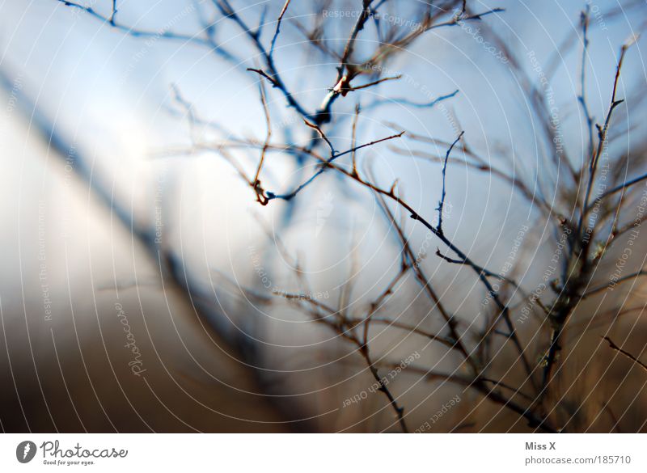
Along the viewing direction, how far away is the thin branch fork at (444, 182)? Approximately 21 centimeters
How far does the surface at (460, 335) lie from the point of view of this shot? Approximately 22 centimeters
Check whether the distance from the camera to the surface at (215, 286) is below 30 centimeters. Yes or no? Yes
